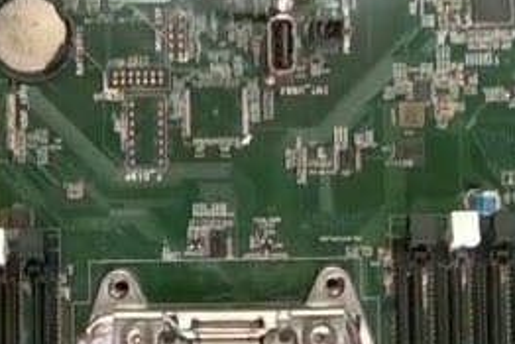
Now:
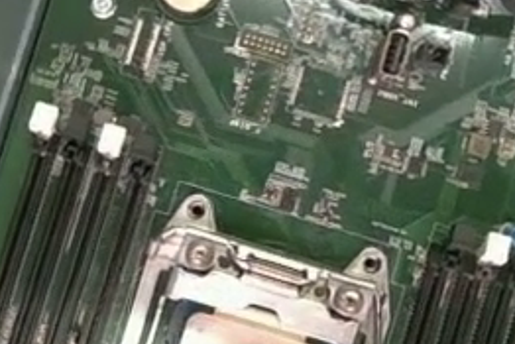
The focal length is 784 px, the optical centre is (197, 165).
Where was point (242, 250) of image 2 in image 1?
[183, 318]
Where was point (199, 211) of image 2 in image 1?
[123, 287]
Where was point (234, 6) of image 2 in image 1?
[90, 46]
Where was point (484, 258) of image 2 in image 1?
[455, 243]
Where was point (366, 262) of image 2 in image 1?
[327, 285]
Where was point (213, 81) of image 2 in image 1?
[92, 137]
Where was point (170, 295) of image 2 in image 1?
out of view
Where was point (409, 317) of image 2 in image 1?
[394, 331]
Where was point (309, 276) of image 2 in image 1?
[267, 323]
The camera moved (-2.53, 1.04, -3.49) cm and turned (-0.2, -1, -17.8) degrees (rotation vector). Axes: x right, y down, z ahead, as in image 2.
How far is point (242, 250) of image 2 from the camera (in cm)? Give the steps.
Match in image 1: (183, 318)
Lens distortion: small
Corrected for the turn = (183, 318) rotated by (0.2, 1, 17.8) degrees = (151, 306)
Disparity in x = 151 - 242 = -91 px
Pixels from centre = 151 - 197 = -46 px
Depth = (focal length * move right - pixels from centre * move ahead) / disparity = (784 * (-2.53) - (-46) * (-3.49)) / (-91) = (-1983.52 - 160.54) / (-91) = -2144.06 / (-91) = 23.6 cm
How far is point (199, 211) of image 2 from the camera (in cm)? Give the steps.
Match in image 1: (123, 287)
Lens distortion: small
Corrected for the turn = (123, 287) rotated by (0.2, 1, 17.8) degrees = (103, 258)
Disparity in x = 103 - 199 = -96 px
Pixels from centre = 103 - 197 = -94 px
Depth = (focal length * move right - pixels from centre * move ahead) / disparity = (784 * (-2.53) - (-94) * (-3.49)) / (-96) = (-1983.52 - 328.06) / (-96) = -2311.58 / (-96) = 24.1 cm
